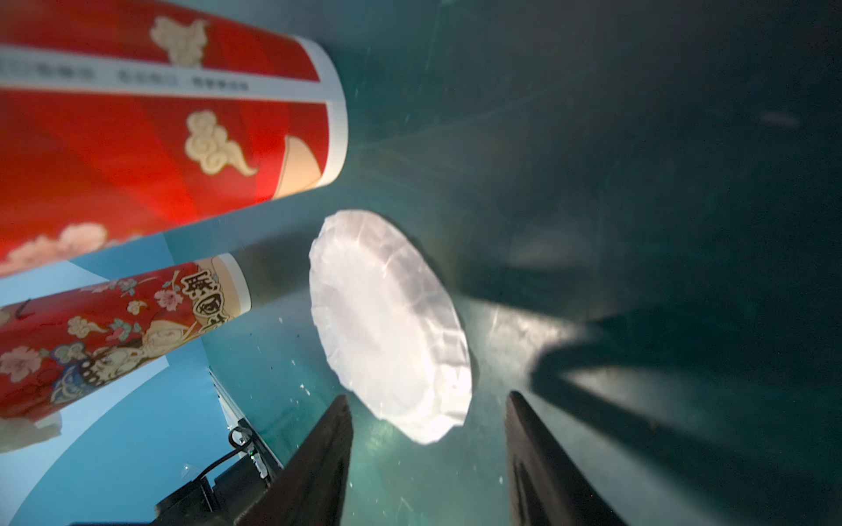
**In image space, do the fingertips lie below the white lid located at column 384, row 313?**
Yes.

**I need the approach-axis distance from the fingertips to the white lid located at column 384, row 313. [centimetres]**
The white lid located at column 384, row 313 is 4.2 centimetres ahead.

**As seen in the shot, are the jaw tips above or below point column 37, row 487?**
In the shot, the jaw tips are above point column 37, row 487.

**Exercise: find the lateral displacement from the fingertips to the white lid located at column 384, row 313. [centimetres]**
That's 1.6 centimetres left.

